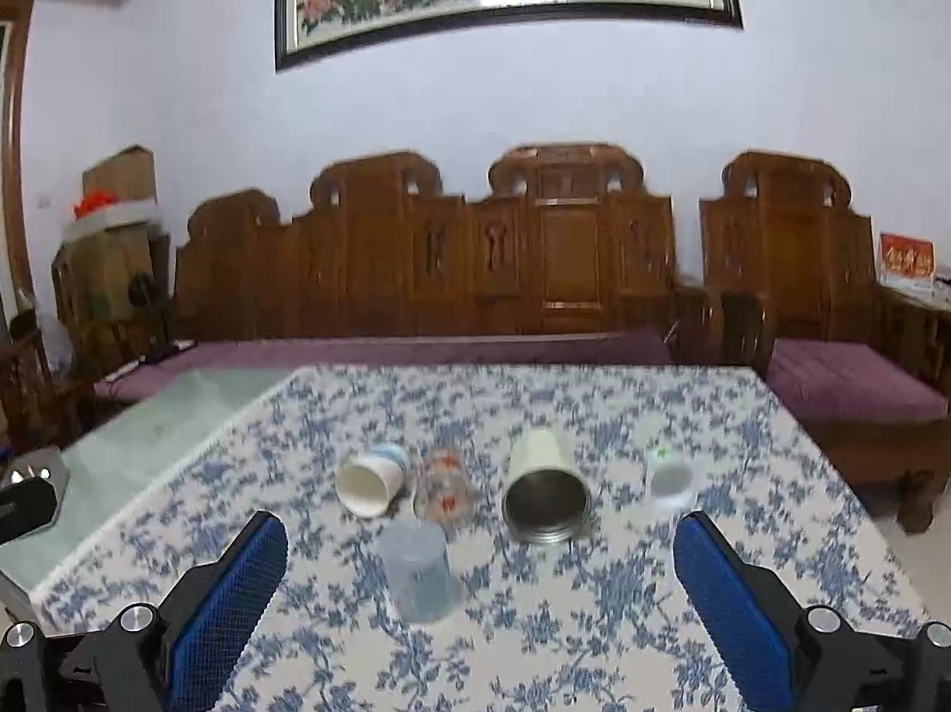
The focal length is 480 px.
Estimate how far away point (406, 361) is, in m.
1.426
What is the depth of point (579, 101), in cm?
142.5
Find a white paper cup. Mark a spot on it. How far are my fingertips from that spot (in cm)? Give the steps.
Where the fingertips would meet: pixel (484, 516), depth ≈ 12.9 cm
White paper cup: pixel (372, 479), depth ≈ 53.2 cm
Ahead = object depth - fingertip depth = 53.2 - 12.9 = 40.3 cm
Right of the fingertips ≈ -12.4 cm
Down from the fingertips ≈ 7.2 cm
Straight-line distance = √(ahead² + right² + down²) = √(40.3² + (-12.4)² + 7.2²) = 42.8 cm
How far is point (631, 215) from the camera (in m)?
1.479
